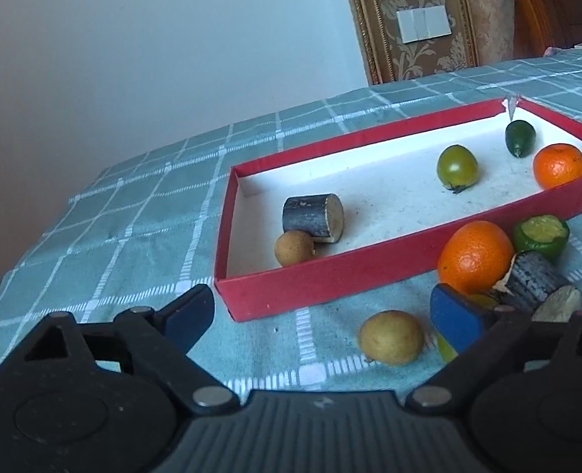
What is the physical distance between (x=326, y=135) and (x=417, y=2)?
64.8cm

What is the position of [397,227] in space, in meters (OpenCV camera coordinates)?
(0.075, -0.006, 0.259)

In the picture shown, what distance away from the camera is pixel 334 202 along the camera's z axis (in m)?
0.260

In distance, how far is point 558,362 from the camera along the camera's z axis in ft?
0.195

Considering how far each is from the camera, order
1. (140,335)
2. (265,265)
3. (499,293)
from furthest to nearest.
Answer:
(265,265) → (499,293) → (140,335)

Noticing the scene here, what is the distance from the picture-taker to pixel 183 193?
443 millimetres

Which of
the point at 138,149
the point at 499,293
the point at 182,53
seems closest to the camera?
the point at 499,293

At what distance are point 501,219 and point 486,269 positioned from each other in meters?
0.048

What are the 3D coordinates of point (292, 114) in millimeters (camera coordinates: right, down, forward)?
(1, -216, 640)

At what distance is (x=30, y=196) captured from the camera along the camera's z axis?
783 millimetres

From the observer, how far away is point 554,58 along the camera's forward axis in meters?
0.617

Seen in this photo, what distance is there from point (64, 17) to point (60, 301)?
0.729 meters

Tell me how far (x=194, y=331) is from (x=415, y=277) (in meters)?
0.139

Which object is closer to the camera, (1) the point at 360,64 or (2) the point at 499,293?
(2) the point at 499,293

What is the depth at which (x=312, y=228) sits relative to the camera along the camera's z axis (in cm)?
24.9

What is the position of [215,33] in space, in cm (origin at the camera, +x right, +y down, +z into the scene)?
(-18.4, -46.4, 76.6)

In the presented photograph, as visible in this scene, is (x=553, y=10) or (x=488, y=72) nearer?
(x=488, y=72)

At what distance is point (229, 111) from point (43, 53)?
1.639 feet

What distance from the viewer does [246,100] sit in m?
0.854

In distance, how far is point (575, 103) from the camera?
0.372 metres

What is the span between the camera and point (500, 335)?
0.080m

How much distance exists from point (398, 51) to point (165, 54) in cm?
58.6

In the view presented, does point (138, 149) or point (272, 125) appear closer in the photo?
point (272, 125)
